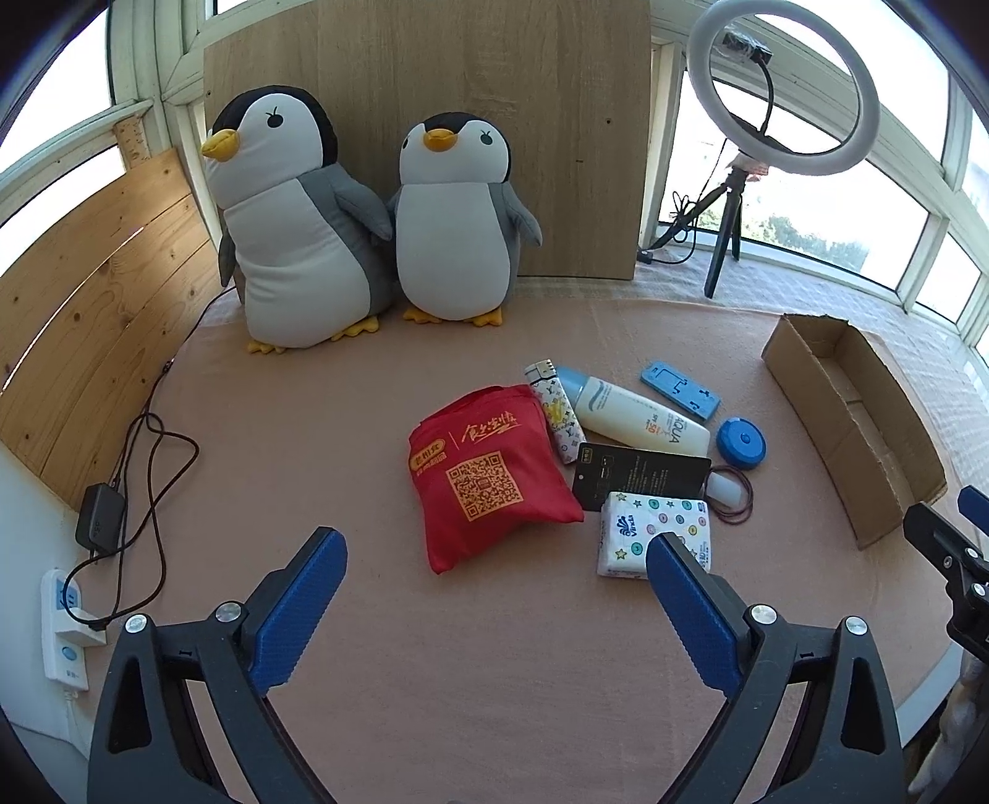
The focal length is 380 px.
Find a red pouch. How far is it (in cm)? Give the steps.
Location: (482, 464)
Endpoints: (419, 496), (551, 447)
Apparent size = √((551 − 419)² + (496 − 447)²) = 141 px
True size ≈ 9.2 cm
Depth = focal length × true size / apparent size = 380 × 9.2 / 141 = 24.8 cm
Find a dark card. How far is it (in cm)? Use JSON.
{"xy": [606, 467], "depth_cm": 25.4}
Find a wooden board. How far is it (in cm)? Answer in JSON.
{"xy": [592, 169], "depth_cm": 35.8}
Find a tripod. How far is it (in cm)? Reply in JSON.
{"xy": [733, 185], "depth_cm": 37.3}
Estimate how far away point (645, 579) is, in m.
0.23
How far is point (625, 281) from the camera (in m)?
0.45
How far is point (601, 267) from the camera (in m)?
0.44
